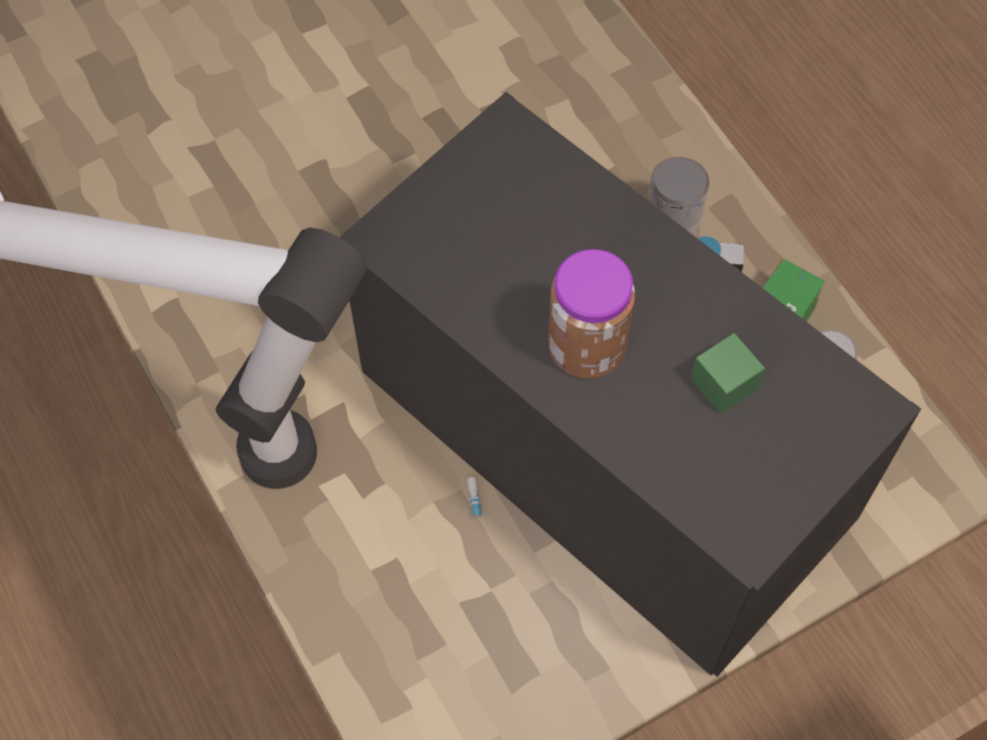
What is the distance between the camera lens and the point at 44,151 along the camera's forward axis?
191.8 cm

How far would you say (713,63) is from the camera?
2.951 meters

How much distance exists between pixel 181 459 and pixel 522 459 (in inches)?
45.46

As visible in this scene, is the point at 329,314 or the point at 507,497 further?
the point at 507,497

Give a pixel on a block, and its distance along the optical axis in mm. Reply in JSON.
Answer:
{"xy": [727, 373], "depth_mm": 1417}

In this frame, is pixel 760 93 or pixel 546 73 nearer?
pixel 546 73

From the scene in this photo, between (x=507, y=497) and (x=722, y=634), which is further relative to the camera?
(x=507, y=497)

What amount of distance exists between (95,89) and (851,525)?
3.467 feet

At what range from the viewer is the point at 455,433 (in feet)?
5.531

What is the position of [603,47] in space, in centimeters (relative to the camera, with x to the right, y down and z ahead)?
(13.9, -40.7, 198.5)

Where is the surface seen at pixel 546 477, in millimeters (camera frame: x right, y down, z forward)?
(52, 107, 1567)

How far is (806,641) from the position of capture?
2.456m

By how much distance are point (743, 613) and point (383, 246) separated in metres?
0.489

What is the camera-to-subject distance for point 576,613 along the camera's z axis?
165.7 centimetres

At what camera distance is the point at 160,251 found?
131.8 cm

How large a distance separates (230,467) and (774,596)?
1.996ft

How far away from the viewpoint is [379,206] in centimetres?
154.8

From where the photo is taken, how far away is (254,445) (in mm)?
1668
